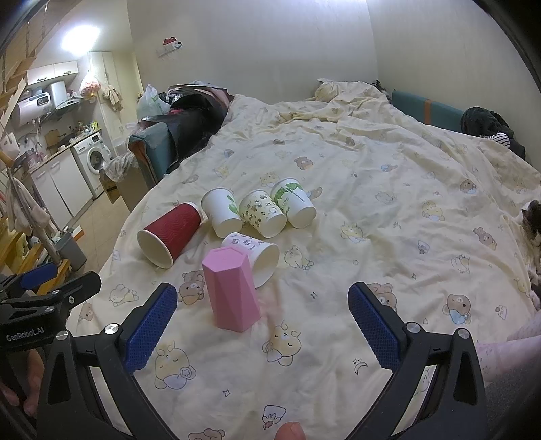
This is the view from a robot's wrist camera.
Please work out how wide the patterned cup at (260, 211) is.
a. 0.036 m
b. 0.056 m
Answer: b
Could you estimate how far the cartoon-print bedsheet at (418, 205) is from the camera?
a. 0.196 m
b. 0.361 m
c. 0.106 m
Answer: b
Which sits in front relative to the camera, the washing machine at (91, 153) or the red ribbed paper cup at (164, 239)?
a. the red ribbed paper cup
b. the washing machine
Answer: a
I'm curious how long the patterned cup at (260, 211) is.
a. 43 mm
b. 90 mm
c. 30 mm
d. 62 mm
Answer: b
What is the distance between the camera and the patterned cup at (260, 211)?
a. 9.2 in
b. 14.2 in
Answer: b
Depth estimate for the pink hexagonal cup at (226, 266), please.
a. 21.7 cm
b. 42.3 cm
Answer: a
